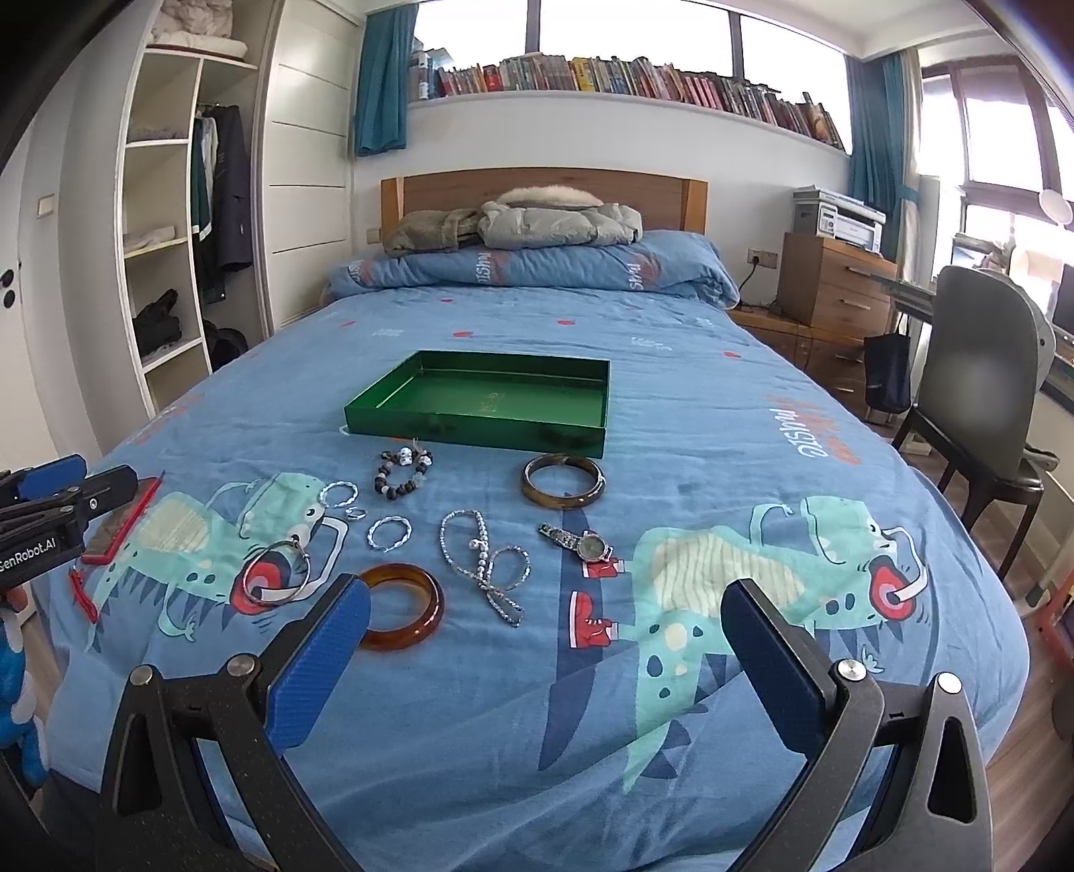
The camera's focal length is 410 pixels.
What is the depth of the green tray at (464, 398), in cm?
53.4
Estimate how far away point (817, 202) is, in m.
1.30
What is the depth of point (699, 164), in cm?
150.3
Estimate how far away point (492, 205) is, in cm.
136.4
